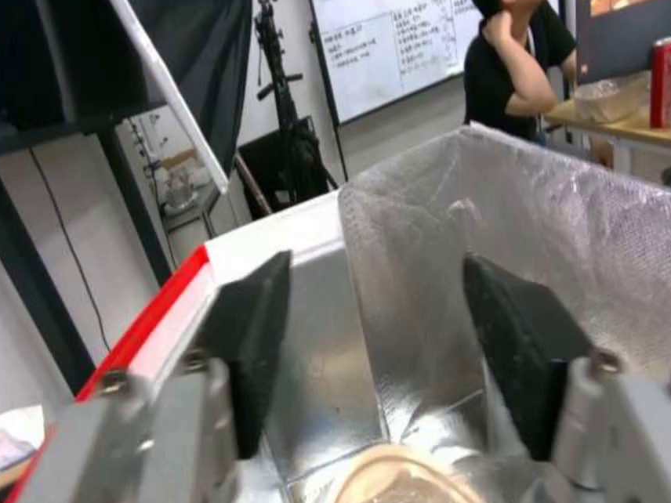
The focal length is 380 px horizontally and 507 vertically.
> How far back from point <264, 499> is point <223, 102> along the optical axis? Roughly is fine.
0.8 metres.
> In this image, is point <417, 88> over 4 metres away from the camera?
Nope.
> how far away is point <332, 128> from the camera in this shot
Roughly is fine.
2.4 metres.
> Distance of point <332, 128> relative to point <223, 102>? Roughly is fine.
1.4 metres.
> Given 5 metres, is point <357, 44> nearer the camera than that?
Yep.
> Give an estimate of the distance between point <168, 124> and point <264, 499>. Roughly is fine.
2.1 metres.
